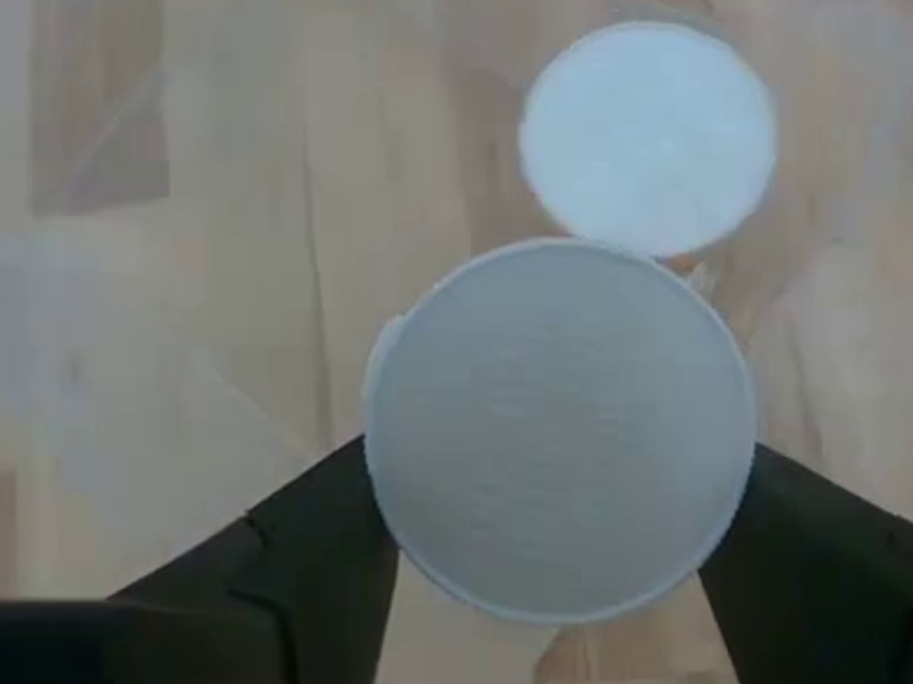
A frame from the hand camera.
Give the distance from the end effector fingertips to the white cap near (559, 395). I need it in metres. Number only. 0.025
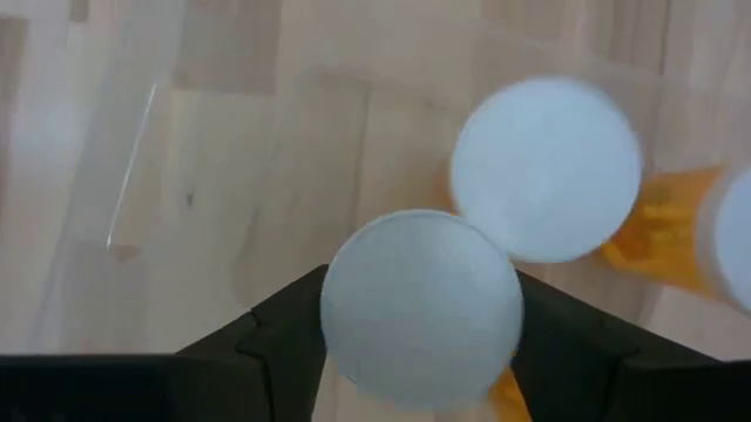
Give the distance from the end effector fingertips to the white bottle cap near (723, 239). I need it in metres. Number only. 0.076
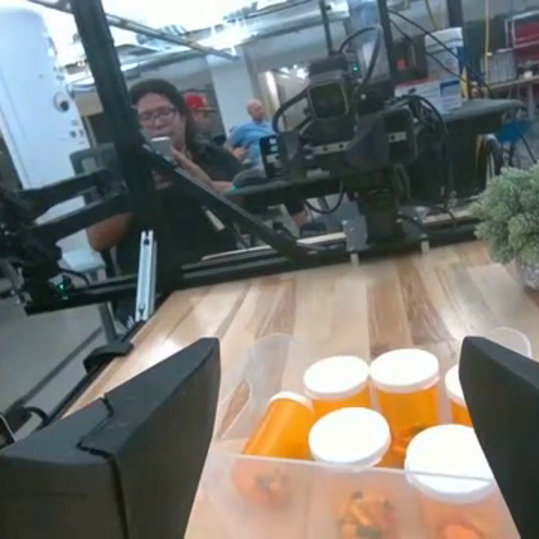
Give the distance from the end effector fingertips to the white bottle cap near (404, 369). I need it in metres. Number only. 0.223
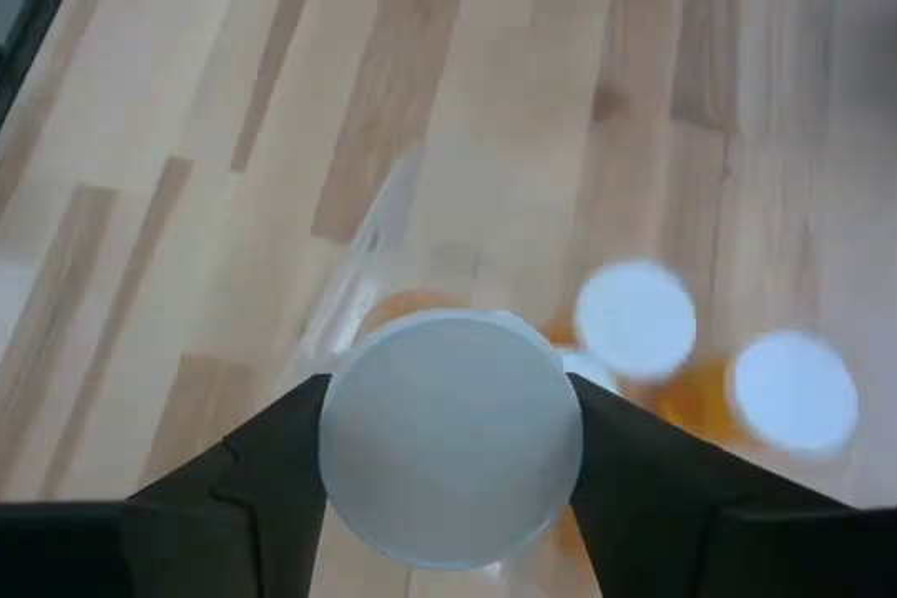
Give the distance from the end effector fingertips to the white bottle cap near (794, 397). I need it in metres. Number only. 0.160
